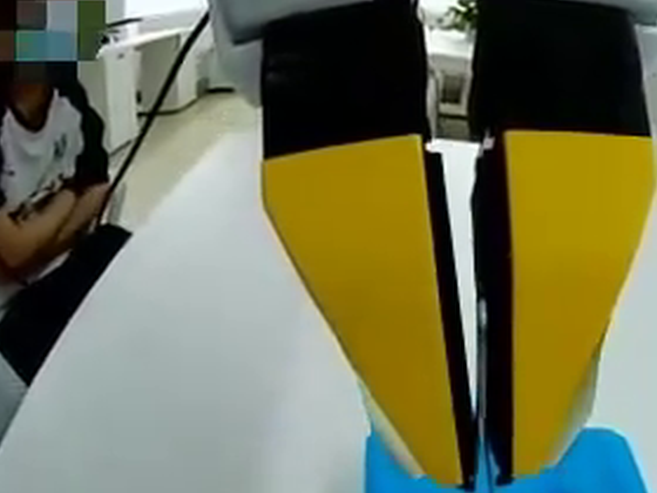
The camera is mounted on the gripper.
(1) How much more remote from the camera is the surface at 80,374 than the surface at 552,235?
Solution: Relative to the surface at 552,235, the surface at 80,374 is further back by 25.5 centimetres.
(2) how much further back is the surface at 165,29 compared to the surface at 583,322
Solution: The front-to-back separation from the surface at 583,322 back to the surface at 165,29 is 413.7 centimetres.
(3) Order the surface at 202,414 and the surface at 561,447 by distance to the camera: which is closest?
Solution: Depth-wise, of the surface at 202,414 and the surface at 561,447, the nearer is the surface at 561,447.
(4) Depth reading at the surface at 606,454?
Solution: The distance from the camera to the surface at 606,454 is 18.7 centimetres.
(5) If I drew a straight line from the surface at 583,322 to the surface at 561,447, how long would it be?
Solution: The 3D distance between the surface at 583,322 and the surface at 561,447 comes to 1.8 centimetres.
